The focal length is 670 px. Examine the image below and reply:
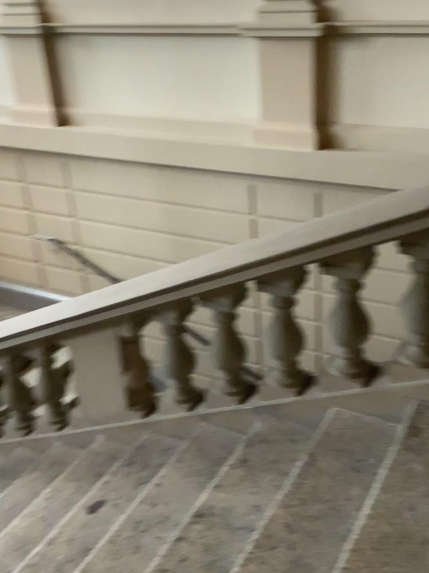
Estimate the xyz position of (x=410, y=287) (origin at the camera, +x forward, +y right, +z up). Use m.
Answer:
(2.45, 0.72, -0.01)

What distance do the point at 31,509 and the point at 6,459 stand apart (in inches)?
34.7

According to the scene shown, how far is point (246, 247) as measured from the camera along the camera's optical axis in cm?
291

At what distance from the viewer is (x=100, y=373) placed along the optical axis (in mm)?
3622

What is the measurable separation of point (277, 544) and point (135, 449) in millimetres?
1383

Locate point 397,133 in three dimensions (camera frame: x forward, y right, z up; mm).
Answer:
(4866, 1347, 1125)

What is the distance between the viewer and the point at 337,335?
2698 mm

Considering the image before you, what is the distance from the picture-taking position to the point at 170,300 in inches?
119

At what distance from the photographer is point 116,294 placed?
3.29 meters

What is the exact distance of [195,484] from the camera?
9.55 ft

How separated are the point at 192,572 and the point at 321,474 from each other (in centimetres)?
57

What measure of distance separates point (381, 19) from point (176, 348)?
289 cm

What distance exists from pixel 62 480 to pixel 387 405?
177cm

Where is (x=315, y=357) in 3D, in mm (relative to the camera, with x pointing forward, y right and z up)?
(2827, 425, -298)

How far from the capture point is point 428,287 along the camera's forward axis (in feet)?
7.93

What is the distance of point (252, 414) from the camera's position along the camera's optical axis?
10.2ft

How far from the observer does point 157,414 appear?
11.5 ft
